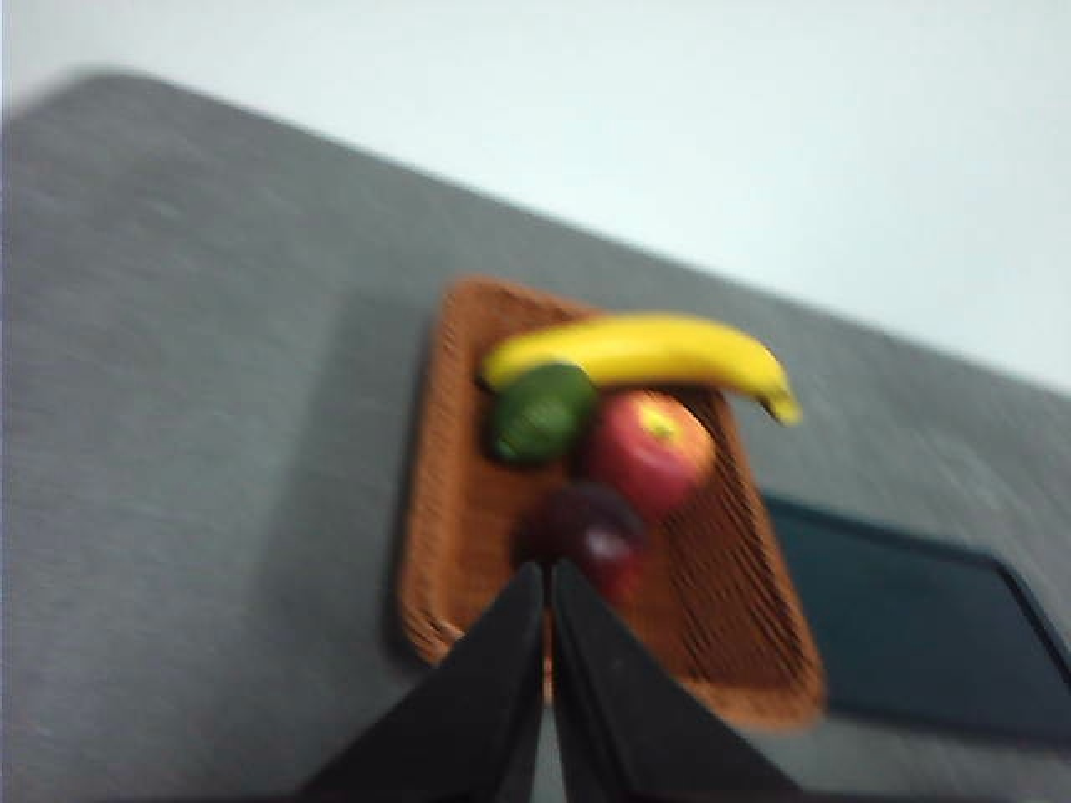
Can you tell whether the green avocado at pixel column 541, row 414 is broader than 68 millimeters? no
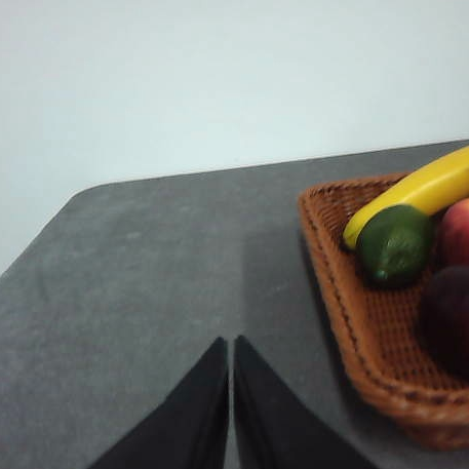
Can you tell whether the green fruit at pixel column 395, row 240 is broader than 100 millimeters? no
